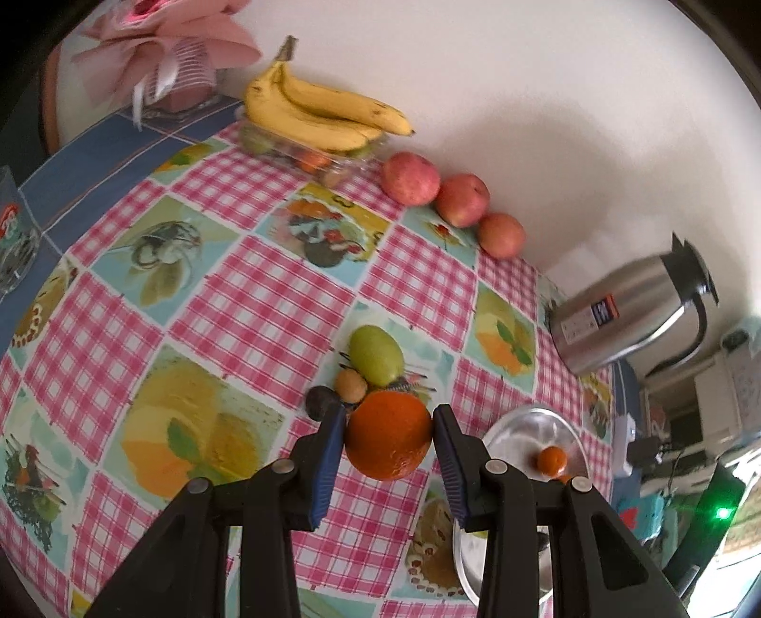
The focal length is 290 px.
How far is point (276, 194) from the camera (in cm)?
27.9
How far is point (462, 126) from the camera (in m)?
0.319
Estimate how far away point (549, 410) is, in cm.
28.1
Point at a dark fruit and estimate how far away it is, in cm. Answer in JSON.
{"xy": [321, 398], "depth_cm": 20.4}
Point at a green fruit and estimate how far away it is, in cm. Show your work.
Position in the image: (376, 355)
Edge pixels: (353, 332), (398, 377)
Apparent size = sqrt((398 - 353)**2 + (377 - 332)**2) = 64 px
True size ~ 4.9 cm
Depth = focal length * true size / apparent size = 290 * 4.9 / 64 = 22.2 cm
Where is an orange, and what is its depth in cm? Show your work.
Position in the image: (389, 432)
Edge pixels: (347, 423), (429, 447)
Apparent size = sqrt((429 - 347)**2 + (447 - 423)**2) = 85 px
True size ~ 3.3 cm
Depth = focal length * true size / apparent size = 290 * 3.3 / 85 = 11.3 cm
